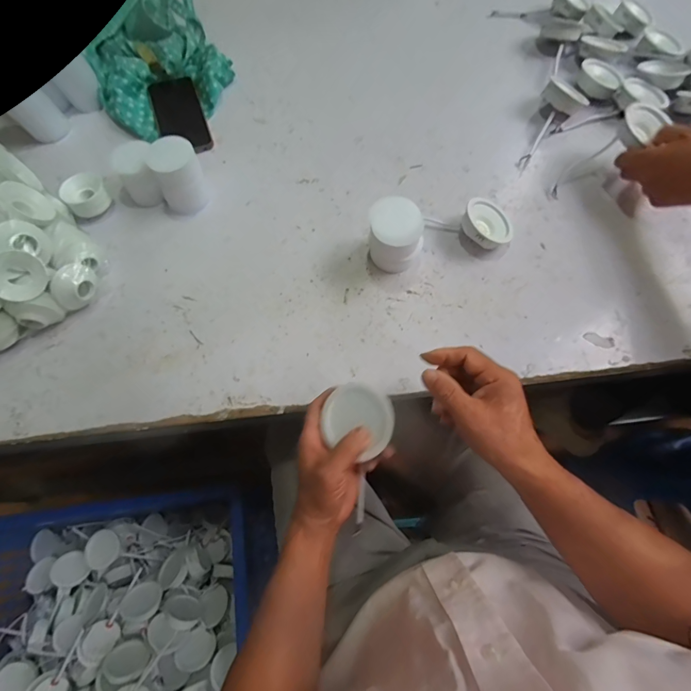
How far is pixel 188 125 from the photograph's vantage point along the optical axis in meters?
0.605

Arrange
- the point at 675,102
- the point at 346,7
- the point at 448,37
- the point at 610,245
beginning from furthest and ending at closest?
1. the point at 346,7
2. the point at 448,37
3. the point at 675,102
4. the point at 610,245

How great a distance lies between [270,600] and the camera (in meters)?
0.326

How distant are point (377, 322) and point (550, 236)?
0.870ft

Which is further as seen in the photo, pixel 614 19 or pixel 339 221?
pixel 614 19

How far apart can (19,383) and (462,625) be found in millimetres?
536

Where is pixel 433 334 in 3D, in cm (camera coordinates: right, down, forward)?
(10.9, -1.4, 47.5)

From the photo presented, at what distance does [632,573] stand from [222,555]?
2.497 ft

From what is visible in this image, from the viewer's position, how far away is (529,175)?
56.0 centimetres

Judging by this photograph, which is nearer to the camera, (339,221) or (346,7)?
(339,221)

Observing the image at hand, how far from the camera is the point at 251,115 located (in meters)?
0.630

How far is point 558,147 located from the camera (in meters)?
0.588

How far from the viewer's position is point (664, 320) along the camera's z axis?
1.535 ft

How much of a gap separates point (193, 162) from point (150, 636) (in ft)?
2.633

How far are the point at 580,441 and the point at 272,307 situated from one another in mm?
836

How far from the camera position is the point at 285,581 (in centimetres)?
33.2

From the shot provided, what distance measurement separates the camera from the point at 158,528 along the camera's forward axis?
0.863 m

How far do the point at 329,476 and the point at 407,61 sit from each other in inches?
27.05

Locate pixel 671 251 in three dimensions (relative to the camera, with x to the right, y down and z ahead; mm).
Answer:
(424, -122, 501)

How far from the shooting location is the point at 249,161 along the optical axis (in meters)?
0.594

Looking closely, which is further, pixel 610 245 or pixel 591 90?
pixel 591 90

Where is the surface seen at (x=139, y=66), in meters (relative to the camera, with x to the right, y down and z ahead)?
(-0.336, -0.454, 0.628)

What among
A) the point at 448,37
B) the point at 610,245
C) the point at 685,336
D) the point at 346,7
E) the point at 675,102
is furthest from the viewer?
the point at 346,7
